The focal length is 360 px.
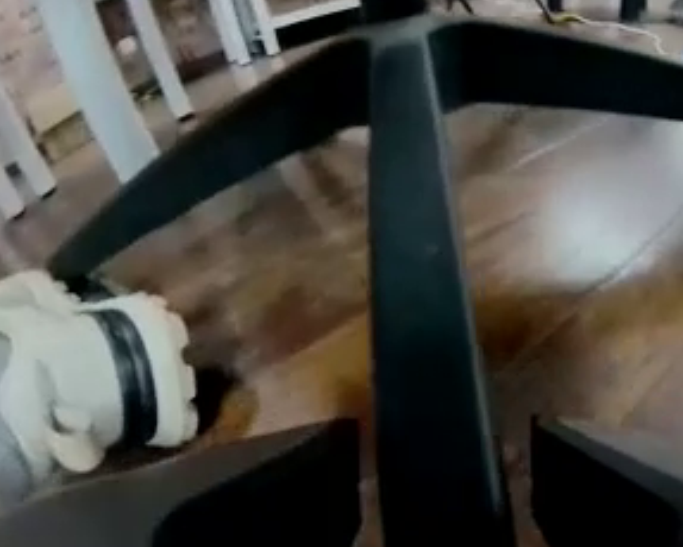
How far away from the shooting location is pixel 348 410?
8.28 inches

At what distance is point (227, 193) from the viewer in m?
0.50

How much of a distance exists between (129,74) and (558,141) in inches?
104.60

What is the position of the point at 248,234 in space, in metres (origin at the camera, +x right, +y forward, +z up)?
(-0.102, 0.398, 0.042)

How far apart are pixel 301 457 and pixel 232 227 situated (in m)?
0.36

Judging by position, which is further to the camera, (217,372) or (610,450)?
(217,372)

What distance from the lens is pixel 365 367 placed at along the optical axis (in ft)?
0.75

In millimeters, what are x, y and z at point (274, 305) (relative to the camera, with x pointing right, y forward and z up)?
(-54, 300, -26)

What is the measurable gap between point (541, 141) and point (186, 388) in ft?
1.37

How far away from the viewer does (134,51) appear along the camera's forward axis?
2.02m

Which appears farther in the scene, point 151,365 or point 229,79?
point 229,79

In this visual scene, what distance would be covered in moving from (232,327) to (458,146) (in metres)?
0.32

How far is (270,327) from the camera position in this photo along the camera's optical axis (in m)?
0.28

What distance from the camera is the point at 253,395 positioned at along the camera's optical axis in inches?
9.56

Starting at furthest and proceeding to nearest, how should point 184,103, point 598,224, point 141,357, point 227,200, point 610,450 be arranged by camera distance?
point 184,103, point 227,200, point 598,224, point 141,357, point 610,450

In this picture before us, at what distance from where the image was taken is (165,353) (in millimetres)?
205

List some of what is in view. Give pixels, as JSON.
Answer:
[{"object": "stiff black leg", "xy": [420, 231]}]

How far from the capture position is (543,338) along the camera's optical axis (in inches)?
7.54
